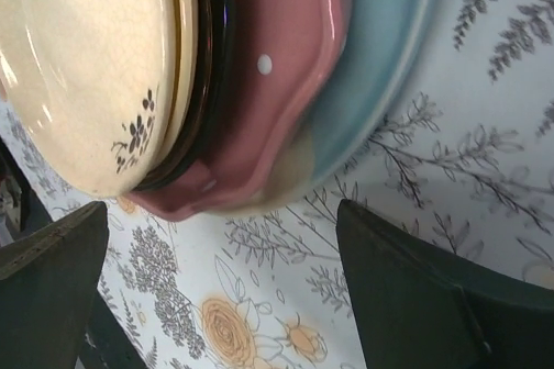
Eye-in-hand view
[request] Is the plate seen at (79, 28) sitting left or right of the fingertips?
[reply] Left, as far as I can tell.
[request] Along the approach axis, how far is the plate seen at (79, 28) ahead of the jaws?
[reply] Roughly 69 millimetres ahead of the tips.
